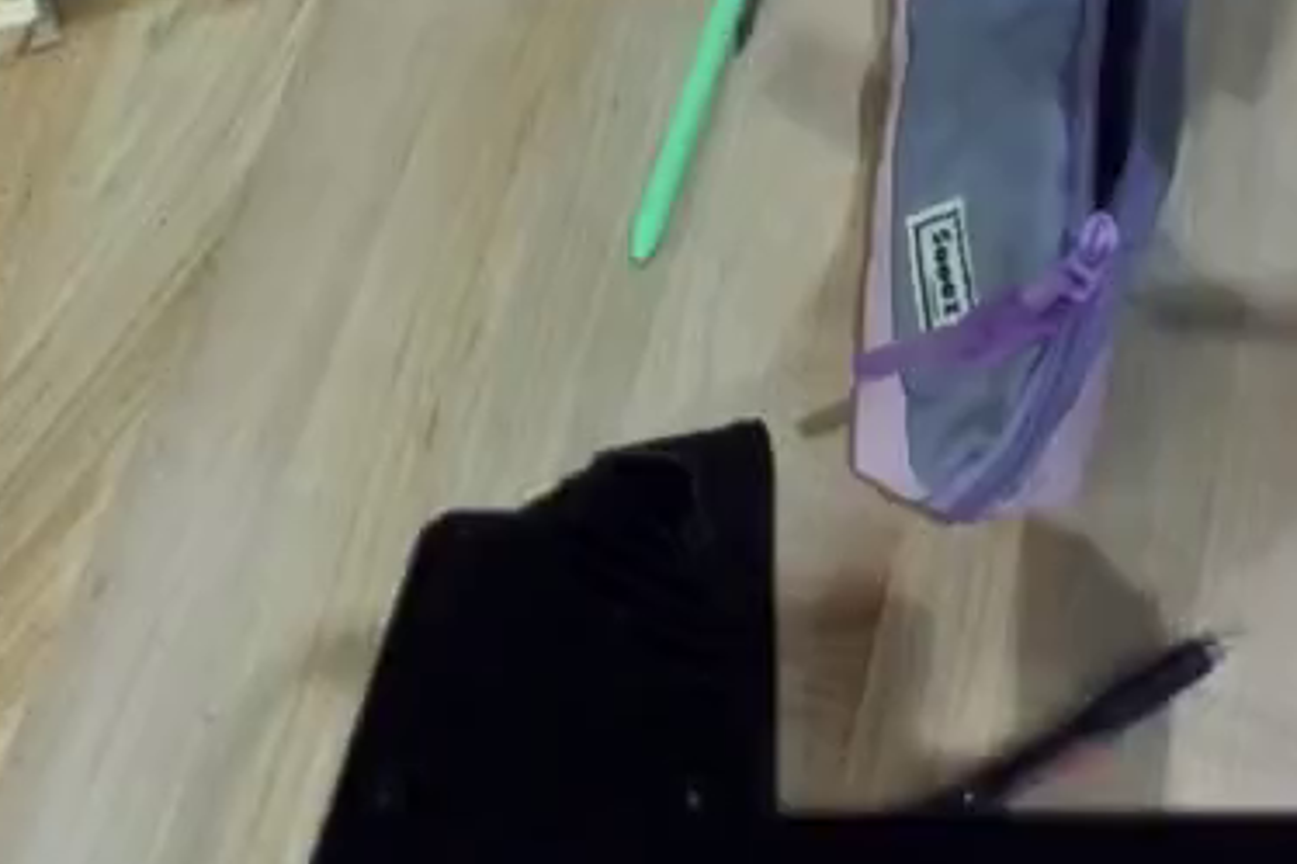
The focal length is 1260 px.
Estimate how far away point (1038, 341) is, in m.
0.315
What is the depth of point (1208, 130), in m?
0.423
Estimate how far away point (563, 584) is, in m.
0.125
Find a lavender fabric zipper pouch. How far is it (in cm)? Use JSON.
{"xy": [1014, 144], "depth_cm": 32.4}
